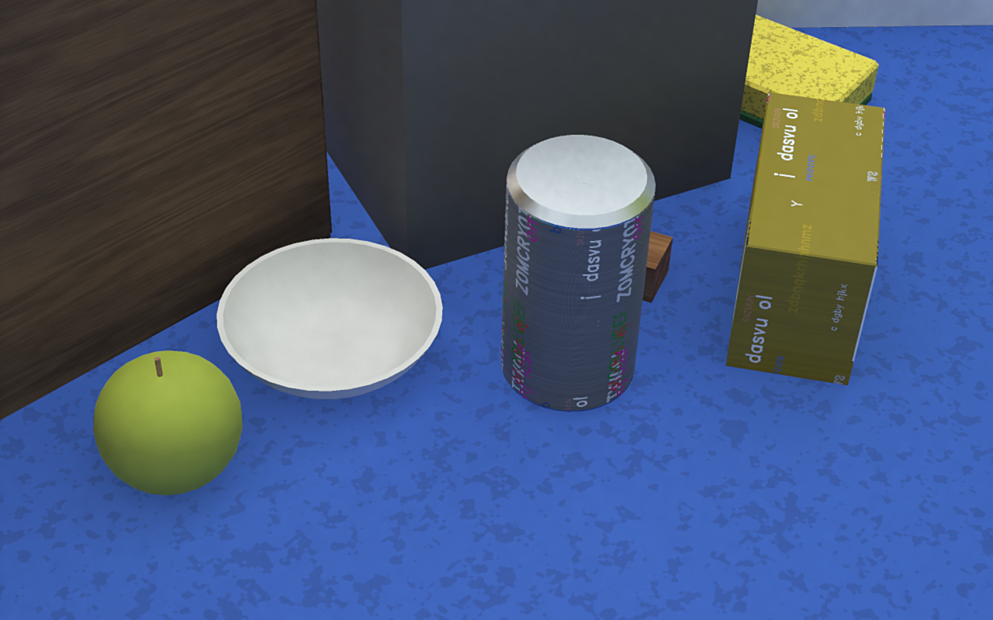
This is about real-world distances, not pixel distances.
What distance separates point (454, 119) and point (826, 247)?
19.1 centimetres

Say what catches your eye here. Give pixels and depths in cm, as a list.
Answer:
- can (574,270): 68.2 cm

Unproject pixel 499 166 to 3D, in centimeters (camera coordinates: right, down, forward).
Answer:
(0.2, -7.4, 79.9)

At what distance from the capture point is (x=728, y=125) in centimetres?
85.6

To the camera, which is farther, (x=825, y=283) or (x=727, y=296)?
(x=727, y=296)

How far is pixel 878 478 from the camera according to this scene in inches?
28.37

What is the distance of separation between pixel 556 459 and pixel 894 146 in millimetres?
322

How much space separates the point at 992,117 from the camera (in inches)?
36.79

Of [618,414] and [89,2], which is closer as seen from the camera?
[89,2]

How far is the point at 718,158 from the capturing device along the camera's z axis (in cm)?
87.0

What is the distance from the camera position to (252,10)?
71.4 centimetres

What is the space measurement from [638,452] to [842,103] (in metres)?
0.220

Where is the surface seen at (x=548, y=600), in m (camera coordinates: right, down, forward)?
(0.022, 0.125, 0.666)

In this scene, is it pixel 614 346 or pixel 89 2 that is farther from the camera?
pixel 614 346

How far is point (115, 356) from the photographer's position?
76.9cm

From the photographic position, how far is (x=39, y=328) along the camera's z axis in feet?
2.374

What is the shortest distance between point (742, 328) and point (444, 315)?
0.501 feet

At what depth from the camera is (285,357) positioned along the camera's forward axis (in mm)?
765
